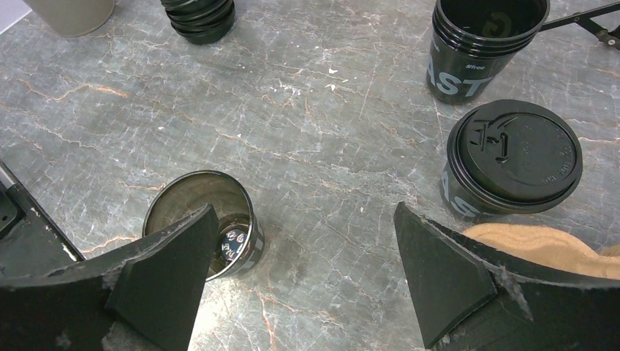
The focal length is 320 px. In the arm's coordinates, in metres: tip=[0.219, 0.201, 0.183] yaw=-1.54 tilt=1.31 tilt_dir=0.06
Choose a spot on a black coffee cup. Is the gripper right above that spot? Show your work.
Black coffee cup: pixel (483, 28)
Spot straight below the gripper: (327, 267)
Error right in the image ≈ 0.171 m
Error up in the image ≈ 0.226 m
Image right, in the arm's axes = (cos(yaw), sin(yaw)) = (cos(-1.54), sin(-1.54)) = (0.031, -1.000)
Image up, in the arm's axes = (-sin(yaw), cos(yaw)) = (1.000, 0.031)
Move = error right × image right + error up × image up = 0.171 × (0.031, -1.000) + 0.226 × (1.000, 0.031) = (0.231, -0.164) m
Goal = tip + move = (0.219, 0.201) + (0.231, -0.164) = (0.450, 0.037) m
Length of the move = √(0.231² + (-0.164)²) = 0.283 m
Lined up (within 0.02 m)? 0.283 ≥ 0.02, so no
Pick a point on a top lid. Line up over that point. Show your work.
Top lid: pixel (520, 149)
Spot straight below the gripper: (327, 267)
Error right in the image ≈ 0.146 m
Error up in the image ≈ 0.064 m
Image right, in the arm's axes = (cos(yaw), sin(yaw)) = (cos(-1.54), sin(-1.54)) = (0.031, -1.000)
Image up, in the arm's axes = (-sin(yaw), cos(yaw)) = (1.000, 0.031)
Move = error right × image right + error up × image up = 0.146 × (0.031, -1.000) + 0.064 × (1.000, 0.031) = (0.069, -0.144) m
Goal = tip + move = (0.219, 0.201) + (0.069, -0.144) = (0.288, 0.057) m
Length of the move = √(0.069² + (-0.144)²) = 0.160 m
Already lined up (within 0.02 m)? 0.160 ≥ 0.02, so no
